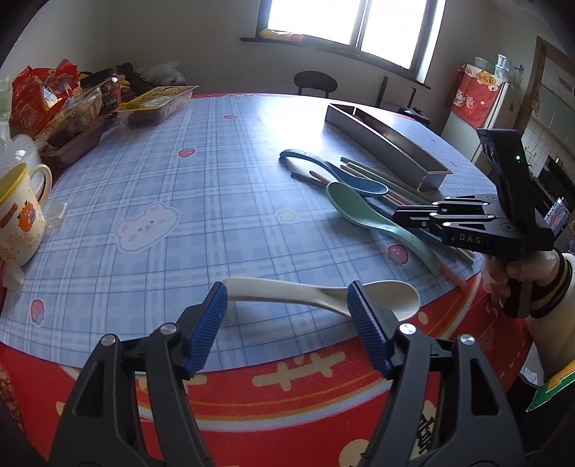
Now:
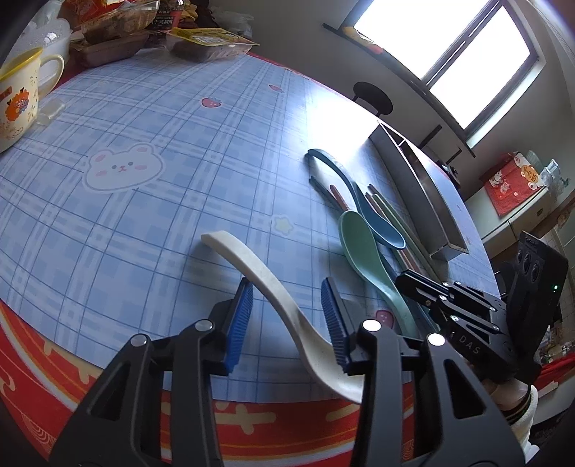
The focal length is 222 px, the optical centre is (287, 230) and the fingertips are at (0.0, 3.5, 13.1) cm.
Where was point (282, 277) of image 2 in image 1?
[303, 250]
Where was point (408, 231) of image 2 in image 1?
[388, 179]
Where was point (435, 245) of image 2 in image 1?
[418, 179]
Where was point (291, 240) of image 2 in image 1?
[297, 223]
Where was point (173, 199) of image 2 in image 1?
[198, 232]
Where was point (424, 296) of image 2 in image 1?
[419, 220]
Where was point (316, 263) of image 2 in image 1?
[323, 232]
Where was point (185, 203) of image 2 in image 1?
[208, 230]
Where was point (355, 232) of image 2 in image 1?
[343, 197]
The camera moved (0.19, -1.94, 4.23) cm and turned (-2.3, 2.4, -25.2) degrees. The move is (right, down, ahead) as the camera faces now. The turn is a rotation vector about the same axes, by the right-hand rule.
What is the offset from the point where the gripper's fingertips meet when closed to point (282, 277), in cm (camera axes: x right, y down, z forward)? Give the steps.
Same point in image 1: (303, 250)
Lens distortion: small
Corrected for the turn = (303, 250) rotated by (2.3, -2.4, 25.2) degrees = (286, 244)
Parallax in y = 244 - 277 = -33 px
Pixels from centre = 244 - 230 = 14 px
Depth = (focal length * move down - pixels from centre * move ahead) / parallax = (222 * (-1.94) - 14 * 4.23) / (-33) = (-430.68 - 59.22) / (-33) = -489.9 / (-33) = 14.8 cm
Right of the camera = (x - centre x) * depth / focal length = (282 - 287) * 14.8 / 222 = -0.3 cm
Down from the camera = (y - centre y) * depth / focal length = (277 - 230) * 14.8 / 222 = 3.1 cm
From the fingertips = (right, down, depth) - fingertips = (-0.3, 3.1, 14.8) - (0.0, 3.5, 13.1) = (-0.3, -0.4, 1.7) cm
If I closed now, would that point be between the fingertips? no
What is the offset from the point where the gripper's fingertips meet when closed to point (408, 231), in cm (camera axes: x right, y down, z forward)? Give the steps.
Same point in image 1: (388, 179)
Lens distortion: large, but it mostly cancels out here
Corrected for the turn = (388, 179) rotated by (2.3, -2.4, 25.2) degrees = (392, 216)
Parallax in x = 392 - 408 = -16 px
Pixels from centre = 392 - 287 = 105 px
Depth = (focal length * move right - pixels from centre * move ahead) / parallax = (222 * 0.19 - 105 * 4.23) / (-16) = (42.18 - 444.15) / (-16) = -401.97 / (-16) = 25.1 cm
Right of the camera: about 15.2 cm
Down from the camera: about 0.1 cm
From the fingertips = (right, down, depth) - fingertips = (15.2, 0.1, 25.1) - (0.0, 3.5, 13.1) = (15.2, -3.4, 12.0) cm
If I closed now, would that point be between the fingertips? no
